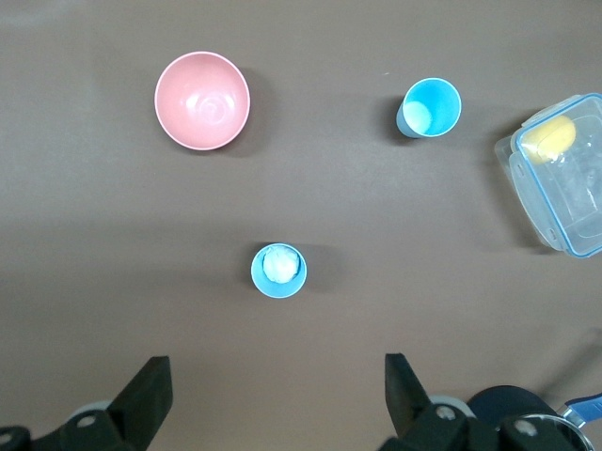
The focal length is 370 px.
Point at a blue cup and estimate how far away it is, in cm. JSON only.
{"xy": [429, 112], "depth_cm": 54.6}
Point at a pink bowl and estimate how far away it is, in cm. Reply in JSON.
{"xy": [201, 93], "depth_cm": 53.9}
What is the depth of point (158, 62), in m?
0.552
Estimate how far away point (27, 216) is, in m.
0.578
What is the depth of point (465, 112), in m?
0.551
